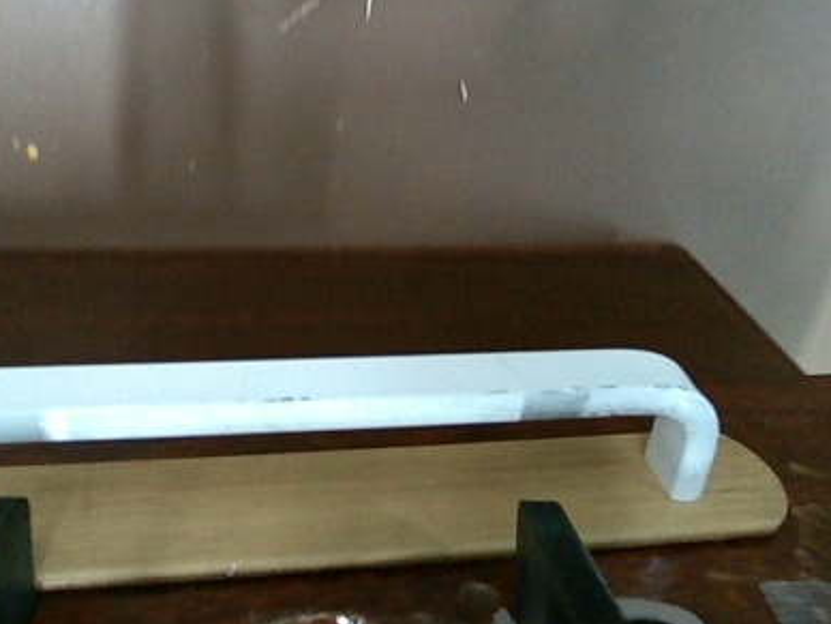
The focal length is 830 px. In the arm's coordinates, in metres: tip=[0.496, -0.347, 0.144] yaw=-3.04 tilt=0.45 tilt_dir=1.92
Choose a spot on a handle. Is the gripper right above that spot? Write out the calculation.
Handle: pixel (330, 393)
Going straight down, the gripper lands at: (273, 522)
Error right in the image ≈ 0.012 m
Error up in the image ≈ 0.029 m
Image right, in the arm's axes = (cos(yaw), sin(yaw)) = (cos(-3.04), sin(-3.04)) = (-0.995, -0.101)
Image up, in the arm's axes = (-sin(yaw), cos(yaw)) = (0.101, -0.995)
Move = error right × image right + error up × image up = 0.012 × (-0.995, -0.101) + 0.029 × (0.101, -0.995) = (-0.009, -0.030) m
New position = tip + move = (0.496, -0.347) + (-0.009, -0.030) = (0.487, -0.377) m
Length of the move = √((-0.009)² + (-0.030)²) = 0.031 m
Lined up (within 0.02 m)? 0.031 ≥ 0.02, so no
